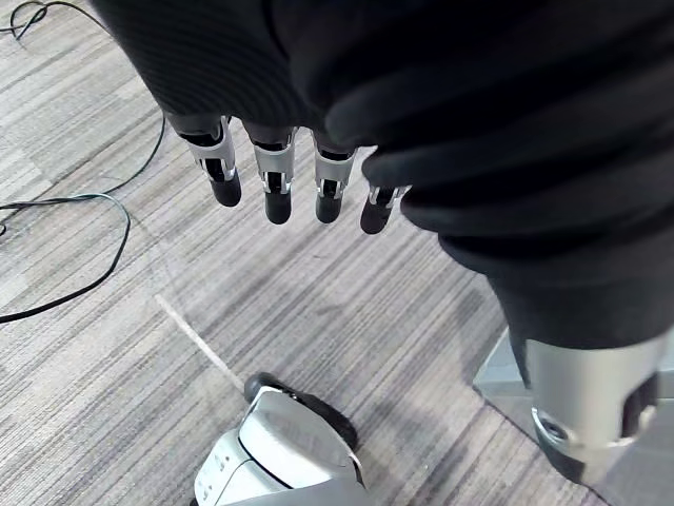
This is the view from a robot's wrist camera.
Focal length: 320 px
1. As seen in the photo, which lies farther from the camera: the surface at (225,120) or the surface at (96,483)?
surface at (96,483)
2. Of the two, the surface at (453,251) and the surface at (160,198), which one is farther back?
surface at (160,198)
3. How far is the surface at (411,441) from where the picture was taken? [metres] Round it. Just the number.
0.47
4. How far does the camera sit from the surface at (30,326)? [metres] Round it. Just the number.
0.51
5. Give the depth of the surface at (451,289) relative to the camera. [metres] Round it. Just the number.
0.55
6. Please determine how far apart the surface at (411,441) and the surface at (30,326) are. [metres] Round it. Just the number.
0.63
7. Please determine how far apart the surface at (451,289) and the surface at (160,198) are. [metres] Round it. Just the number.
0.55
